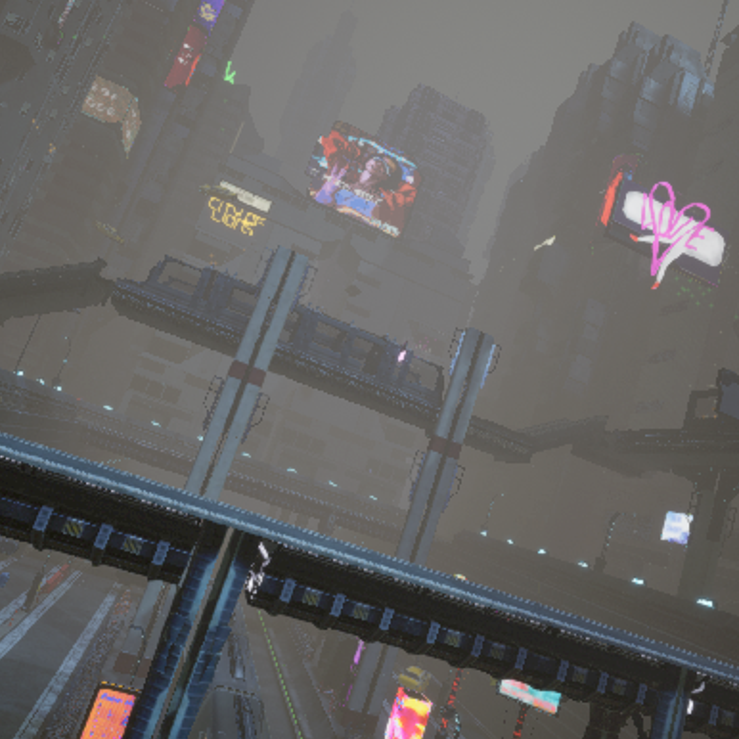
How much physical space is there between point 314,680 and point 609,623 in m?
21.5

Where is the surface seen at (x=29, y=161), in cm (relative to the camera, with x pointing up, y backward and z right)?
(2108, -6401, -3463)

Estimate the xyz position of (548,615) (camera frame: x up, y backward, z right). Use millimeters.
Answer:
(-7331, -17854, 5334)

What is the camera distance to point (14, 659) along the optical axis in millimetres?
32123

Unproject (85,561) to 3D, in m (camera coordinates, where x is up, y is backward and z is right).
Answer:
(-18.18, -57.53, -26.60)

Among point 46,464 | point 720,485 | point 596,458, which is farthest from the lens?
point 596,458

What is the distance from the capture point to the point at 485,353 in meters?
42.9

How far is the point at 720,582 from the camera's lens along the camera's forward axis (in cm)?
4984

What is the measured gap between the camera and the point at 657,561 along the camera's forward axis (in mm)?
57236

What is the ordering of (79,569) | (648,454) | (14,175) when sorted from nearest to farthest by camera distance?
(648,454) → (79,569) → (14,175)

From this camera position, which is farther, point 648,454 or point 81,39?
point 81,39

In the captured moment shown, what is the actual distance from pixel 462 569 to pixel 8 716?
4264 cm

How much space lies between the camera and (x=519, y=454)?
4443 cm

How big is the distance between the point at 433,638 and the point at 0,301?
112 ft

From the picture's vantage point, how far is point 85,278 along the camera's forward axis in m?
38.4

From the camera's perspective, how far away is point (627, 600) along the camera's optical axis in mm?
38859

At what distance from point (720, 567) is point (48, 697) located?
4972 centimetres

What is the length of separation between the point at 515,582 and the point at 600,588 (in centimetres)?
1018

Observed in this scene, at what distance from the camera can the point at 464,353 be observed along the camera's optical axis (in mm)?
42425

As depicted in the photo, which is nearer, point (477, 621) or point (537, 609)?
point (477, 621)

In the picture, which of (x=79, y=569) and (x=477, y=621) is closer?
(x=477, y=621)

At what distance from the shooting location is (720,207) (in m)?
68.2

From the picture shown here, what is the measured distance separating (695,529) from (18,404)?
44.5m
